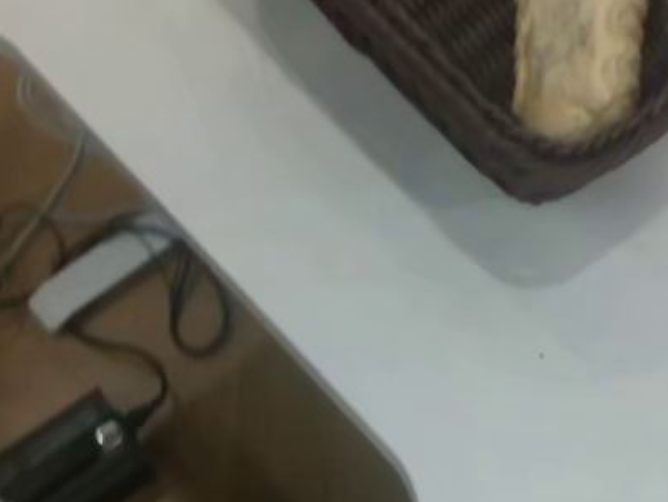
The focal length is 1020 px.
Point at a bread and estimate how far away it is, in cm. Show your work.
Position in the image: (581, 0)
Edge pixels: (517, 40), (641, 43)
Size in pixels = sqrt((641 - 517)^2 + (43 - 40)^2) = 124 px
Actual size: about 6.0 cm
Depth = focal length * actual size / size in pixels = 1020 * 6.0 / 124 = 49.4 cm
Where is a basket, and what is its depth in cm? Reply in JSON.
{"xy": [428, 9], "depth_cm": 55.0}
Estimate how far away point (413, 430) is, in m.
0.472
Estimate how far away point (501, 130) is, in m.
0.420
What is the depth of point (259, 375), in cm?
142.1
